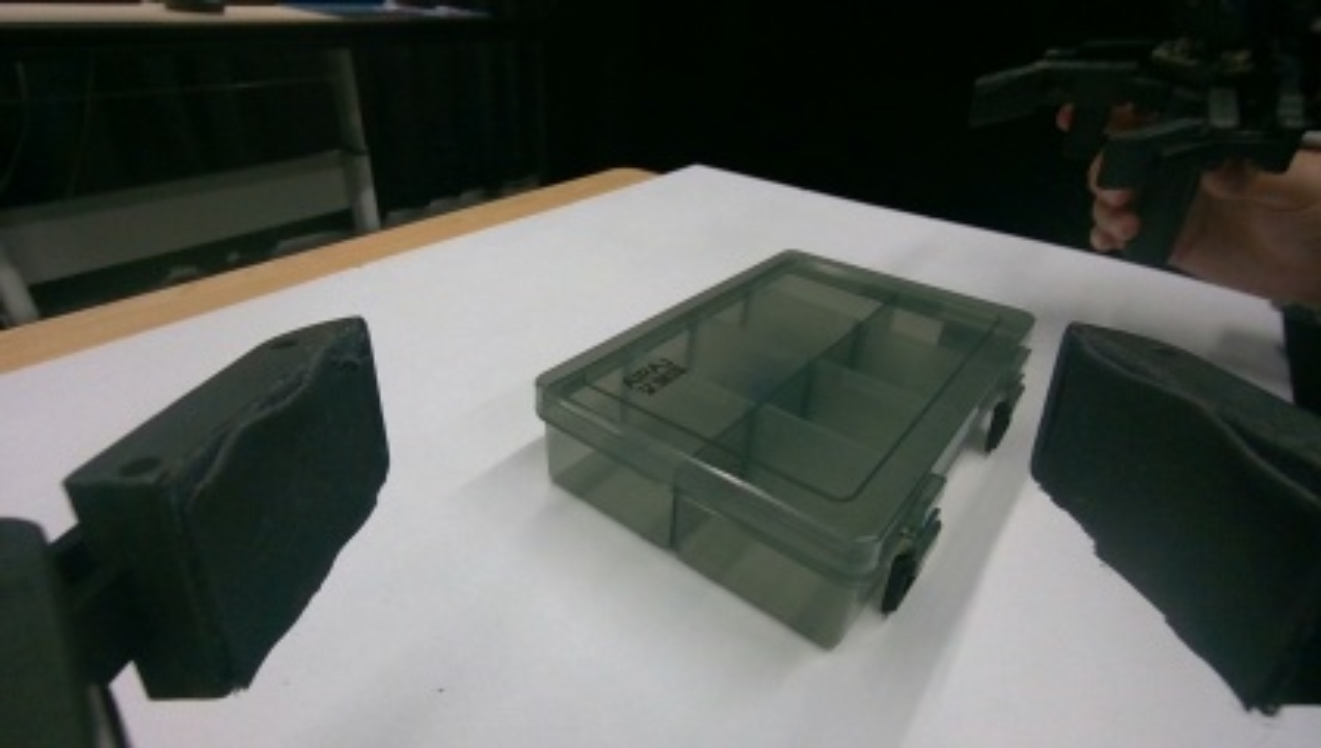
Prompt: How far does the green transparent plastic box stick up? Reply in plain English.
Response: I'd say 5.0 cm.

